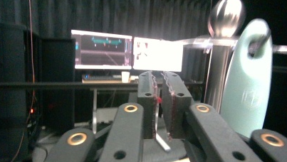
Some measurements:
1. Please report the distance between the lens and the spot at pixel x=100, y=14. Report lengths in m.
1.85
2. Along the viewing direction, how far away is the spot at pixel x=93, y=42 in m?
1.48
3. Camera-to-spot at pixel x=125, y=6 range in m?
1.93
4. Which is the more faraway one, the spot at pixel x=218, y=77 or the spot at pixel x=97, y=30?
spot at pixel x=97, y=30
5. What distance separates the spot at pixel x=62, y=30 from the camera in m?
1.74
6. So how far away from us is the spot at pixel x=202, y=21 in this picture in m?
2.39
